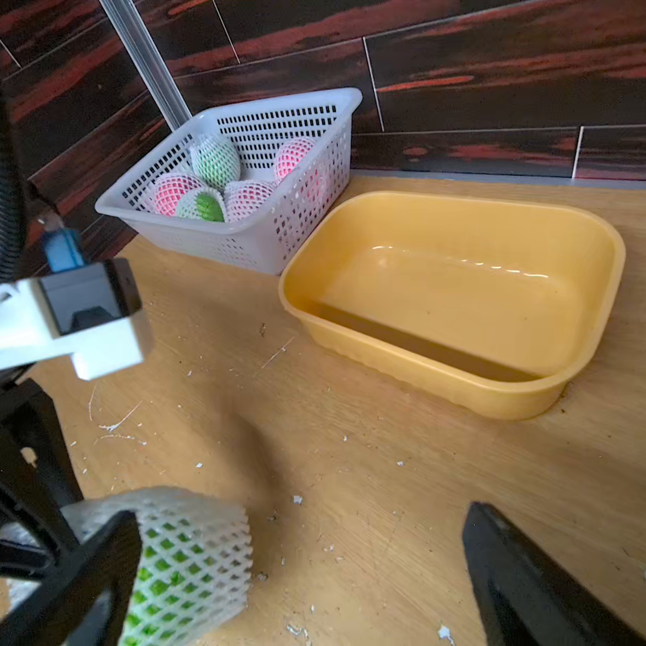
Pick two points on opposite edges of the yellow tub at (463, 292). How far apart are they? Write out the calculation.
Physical size ≈ 24.8 cm
Edge pixels: (323, 222), (598, 341)
Apparent size = √((598 − 323)² + (341 − 222)²) = 300 px
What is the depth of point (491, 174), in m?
0.45
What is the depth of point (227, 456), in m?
0.33
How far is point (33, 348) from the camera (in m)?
0.13
